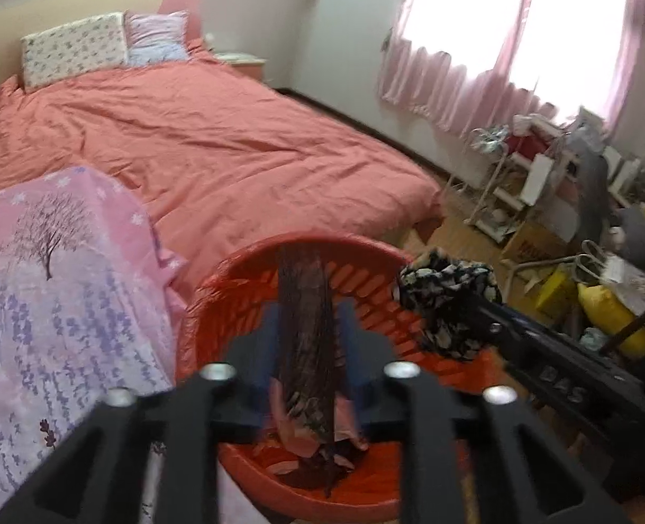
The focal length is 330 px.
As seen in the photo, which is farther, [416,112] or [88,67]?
[416,112]

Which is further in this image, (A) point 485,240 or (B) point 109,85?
(A) point 485,240

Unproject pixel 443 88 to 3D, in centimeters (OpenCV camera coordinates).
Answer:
(87.9, -121.8, 196.9)

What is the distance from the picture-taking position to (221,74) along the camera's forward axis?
60.75 inches

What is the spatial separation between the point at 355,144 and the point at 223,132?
49.0 centimetres

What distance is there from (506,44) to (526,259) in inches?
53.68

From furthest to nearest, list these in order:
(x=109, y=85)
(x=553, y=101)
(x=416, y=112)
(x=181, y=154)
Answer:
(x=416, y=112), (x=553, y=101), (x=109, y=85), (x=181, y=154)

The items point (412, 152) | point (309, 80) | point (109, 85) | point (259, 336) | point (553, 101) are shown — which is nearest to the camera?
point (259, 336)

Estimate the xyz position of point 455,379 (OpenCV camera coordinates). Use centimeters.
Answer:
(13.1, 11.8, 28.8)

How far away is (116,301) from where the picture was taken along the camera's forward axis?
223mm

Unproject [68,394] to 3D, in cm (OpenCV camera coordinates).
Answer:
(-16.8, 9.4, 15.6)

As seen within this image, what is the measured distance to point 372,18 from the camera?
2.089 m

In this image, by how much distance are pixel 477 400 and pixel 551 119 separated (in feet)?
7.395

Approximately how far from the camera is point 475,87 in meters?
1.791

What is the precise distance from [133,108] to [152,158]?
0.489 metres

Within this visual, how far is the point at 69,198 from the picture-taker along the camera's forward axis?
279mm

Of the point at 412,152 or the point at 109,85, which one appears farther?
the point at 412,152

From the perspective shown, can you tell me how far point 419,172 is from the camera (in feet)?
3.822

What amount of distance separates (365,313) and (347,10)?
2847 mm

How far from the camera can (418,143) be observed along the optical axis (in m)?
2.372

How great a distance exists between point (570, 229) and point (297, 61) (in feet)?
9.087

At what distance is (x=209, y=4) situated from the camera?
5.824 feet

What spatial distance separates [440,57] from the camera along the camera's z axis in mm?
1880
